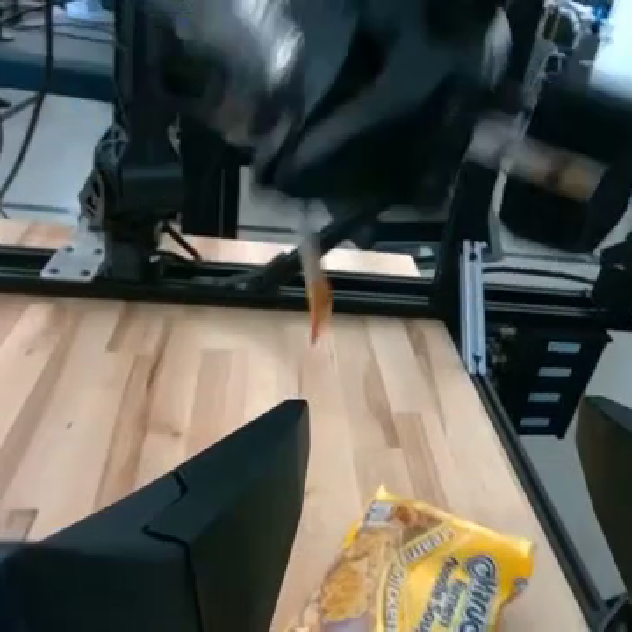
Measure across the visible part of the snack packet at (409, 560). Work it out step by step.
Physical span ≈ 12.6 cm
Edges: (337, 560), (532, 560)
Span in the image = 532 - 337 = 195 px
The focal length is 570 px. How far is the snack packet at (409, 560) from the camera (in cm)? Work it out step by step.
Distance from the camera = focal length · physical span / span in the image = 570 · 12.6 / 195 = 36.8 cm
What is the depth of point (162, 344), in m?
0.56
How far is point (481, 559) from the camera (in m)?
0.36
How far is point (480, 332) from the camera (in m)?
0.64
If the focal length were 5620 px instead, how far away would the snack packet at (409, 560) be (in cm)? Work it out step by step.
Distance from the camera = focal length · physical span / span in the image = 5620 · 12.6 / 195 = 363.1 cm
